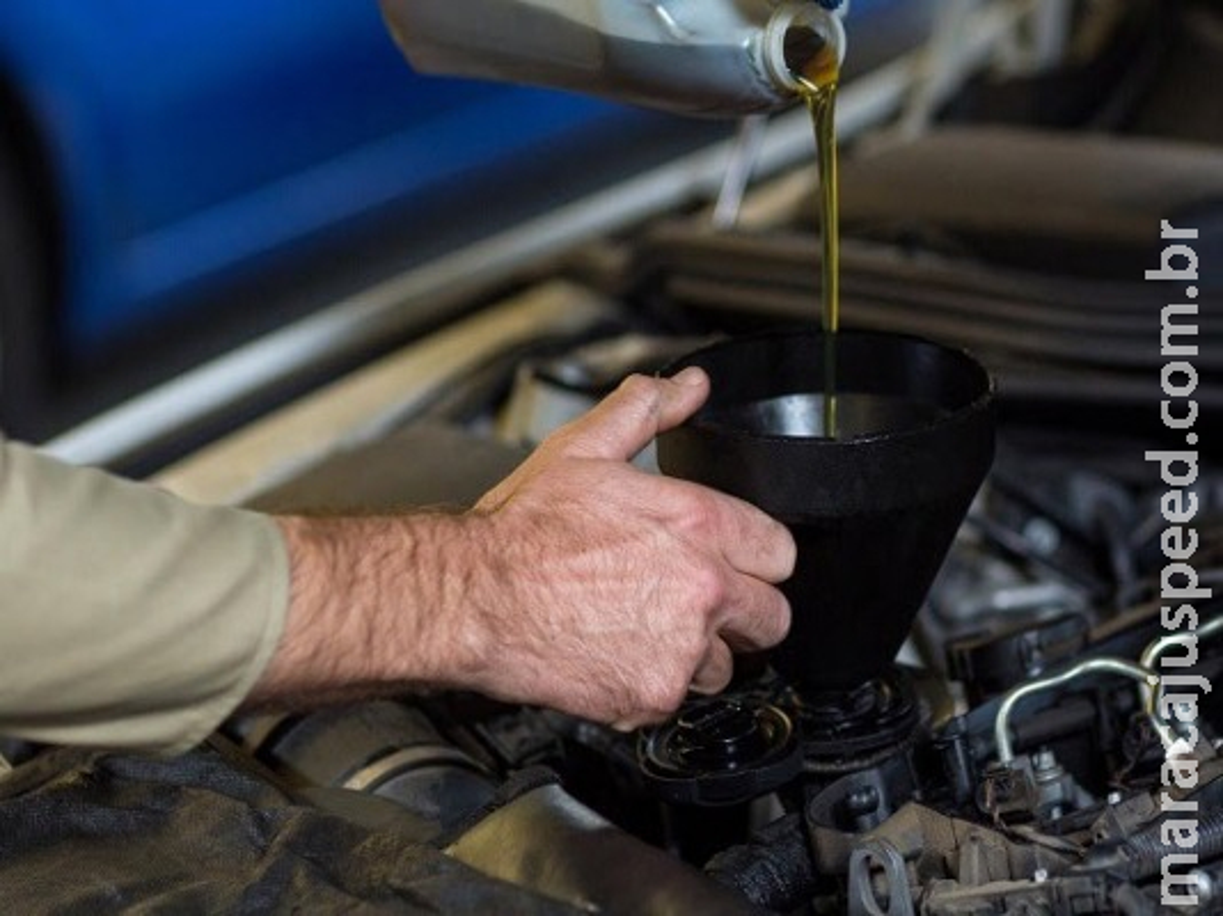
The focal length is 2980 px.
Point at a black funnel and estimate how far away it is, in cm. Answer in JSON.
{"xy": [846, 479], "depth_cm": 107.9}
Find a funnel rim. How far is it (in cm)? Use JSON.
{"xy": [853, 440], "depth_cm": 107.1}
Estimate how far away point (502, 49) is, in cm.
123.0
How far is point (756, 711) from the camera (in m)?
1.146
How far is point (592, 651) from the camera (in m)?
1.119
